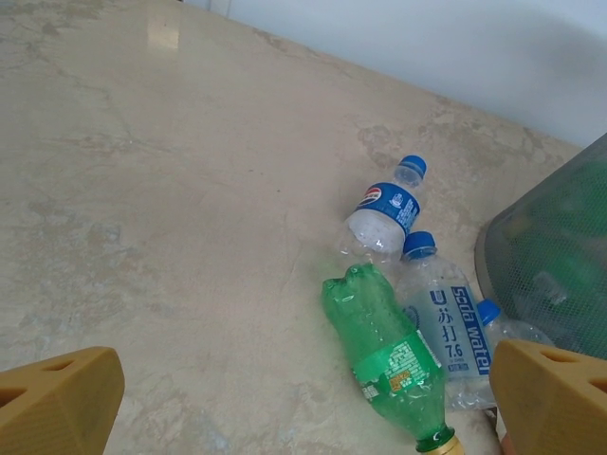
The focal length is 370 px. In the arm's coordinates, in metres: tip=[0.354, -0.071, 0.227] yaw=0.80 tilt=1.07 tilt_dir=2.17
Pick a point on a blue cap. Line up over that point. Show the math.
Blue cap: at (487, 308)
Going straight down, the gripper lands at: (199, 424)
Gap right in the image ≈ 0.257 m
Gap up in the image ≈ 0.106 m
Image right, in the arm's axes = (cos(yaw), sin(yaw)) = (cos(0.80), sin(0.80)) = (0.697, 0.717)
Image up, in the arm's axes = (-sin(yaw), cos(yaw)) = (-0.717, 0.697)
Move = gap right × image right + gap up × image up = 0.257 × (0.697, 0.717) + 0.106 × (-0.717, 0.697) = (0.103, 0.258) m
Goal = tip + move = (0.354, -0.071) + (0.103, 0.258) = (0.457, 0.187) m
Length of the move = √(0.103² + 0.258²) = 0.278 m
Lined up to begin with (within 0.02 m)? 0.278 ≥ 0.02, so no
